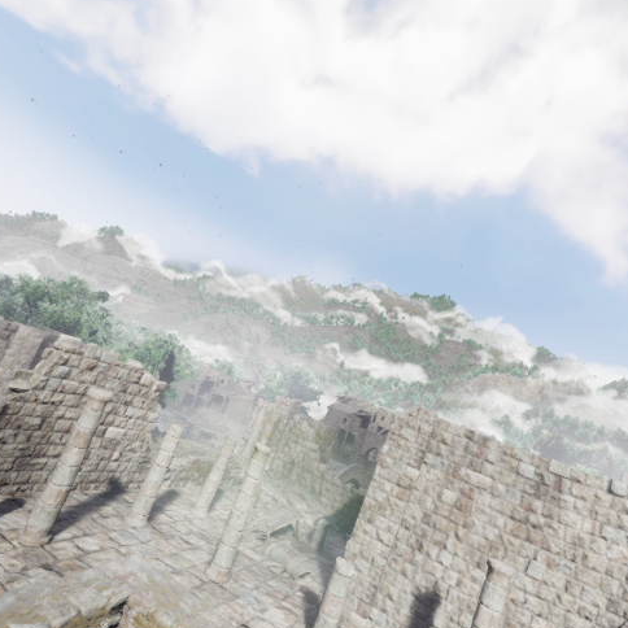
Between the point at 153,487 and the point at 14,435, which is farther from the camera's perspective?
the point at 153,487

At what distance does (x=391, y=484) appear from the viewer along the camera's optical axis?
522 inches

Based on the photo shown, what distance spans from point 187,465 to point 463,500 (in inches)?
491

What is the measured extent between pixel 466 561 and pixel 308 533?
950 centimetres

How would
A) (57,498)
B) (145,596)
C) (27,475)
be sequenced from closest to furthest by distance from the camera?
(145,596) → (57,498) → (27,475)

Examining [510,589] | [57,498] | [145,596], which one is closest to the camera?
[145,596]

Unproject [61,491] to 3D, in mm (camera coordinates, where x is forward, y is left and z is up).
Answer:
(10680, 6541, -4641)

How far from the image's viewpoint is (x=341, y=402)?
7843 centimetres

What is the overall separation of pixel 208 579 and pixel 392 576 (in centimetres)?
560

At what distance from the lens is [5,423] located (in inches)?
462

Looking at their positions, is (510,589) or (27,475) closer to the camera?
(510,589)

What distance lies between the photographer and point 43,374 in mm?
12408

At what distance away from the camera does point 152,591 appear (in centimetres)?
960

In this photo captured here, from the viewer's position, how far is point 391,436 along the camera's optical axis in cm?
1371

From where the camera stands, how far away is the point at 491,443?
12930mm

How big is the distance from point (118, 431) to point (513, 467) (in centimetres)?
1347

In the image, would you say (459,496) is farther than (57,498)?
Yes

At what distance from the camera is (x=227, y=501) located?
19.9 meters

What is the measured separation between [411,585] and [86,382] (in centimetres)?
1217

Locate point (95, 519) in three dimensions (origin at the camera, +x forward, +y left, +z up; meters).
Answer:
(12.74, 6.78, -6.44)

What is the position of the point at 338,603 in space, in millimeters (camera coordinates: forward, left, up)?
(10446, -622, -7476)

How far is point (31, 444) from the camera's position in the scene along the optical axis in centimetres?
1253

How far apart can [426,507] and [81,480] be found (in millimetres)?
11740
